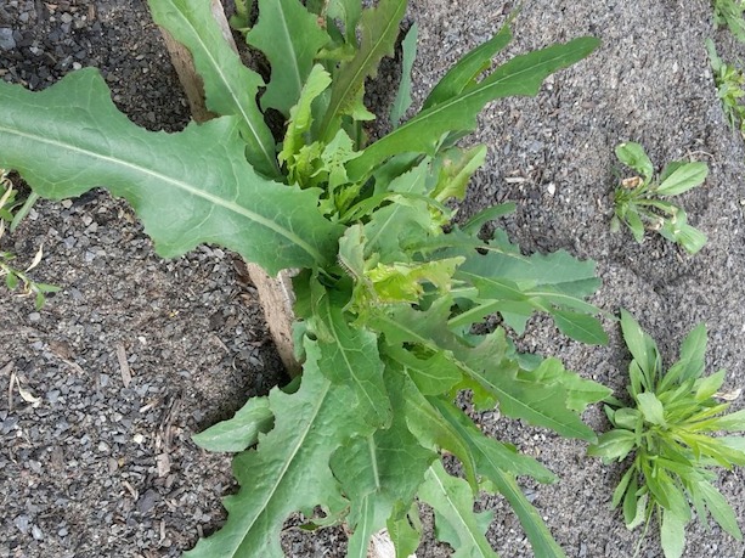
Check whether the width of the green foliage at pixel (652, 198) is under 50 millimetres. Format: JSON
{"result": false}
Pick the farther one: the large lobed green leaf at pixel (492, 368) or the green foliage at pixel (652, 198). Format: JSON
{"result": "green foliage"}
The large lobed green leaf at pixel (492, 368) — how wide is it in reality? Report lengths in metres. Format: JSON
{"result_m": 0.044}
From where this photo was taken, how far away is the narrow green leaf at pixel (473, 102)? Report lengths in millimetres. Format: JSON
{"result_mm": 643}
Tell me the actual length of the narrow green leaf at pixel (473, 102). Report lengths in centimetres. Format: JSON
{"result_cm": 18.3}
